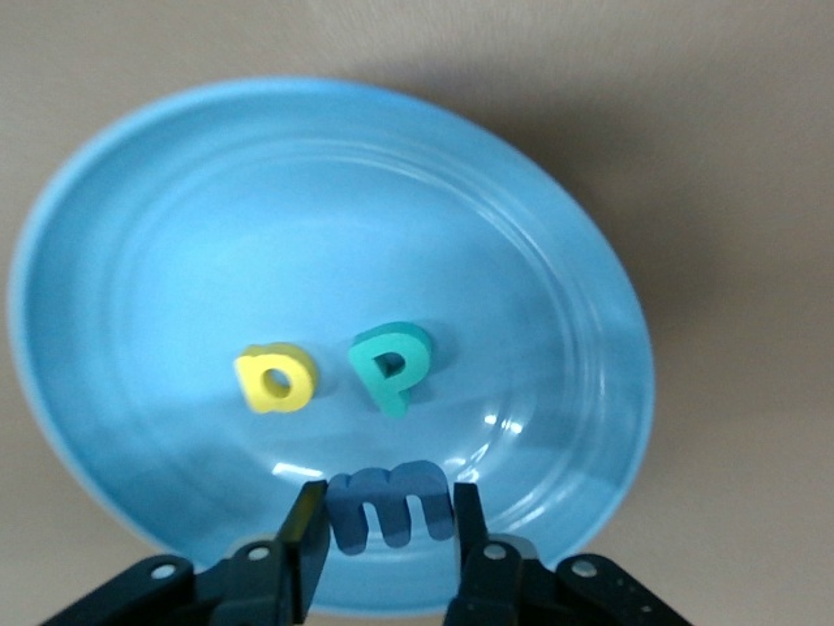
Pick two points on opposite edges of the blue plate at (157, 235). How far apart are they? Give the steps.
Real size ~ 18.4 cm
Edges: (9, 322), (645, 324)
Size in pixels = sqrt((645 - 9)**2 + (324 - 322)**2) = 636 px
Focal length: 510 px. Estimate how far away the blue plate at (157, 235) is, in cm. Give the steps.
Depth = focal length * real size / size in pixels = 510 * 18.4 / 636 = 14.8 cm
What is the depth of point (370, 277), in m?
0.156
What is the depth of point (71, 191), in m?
0.133
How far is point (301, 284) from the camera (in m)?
0.159
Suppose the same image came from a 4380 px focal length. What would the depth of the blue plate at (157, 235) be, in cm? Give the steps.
Depth = focal length * real size / size in pixels = 4380 * 18.4 / 636 = 126.7 cm
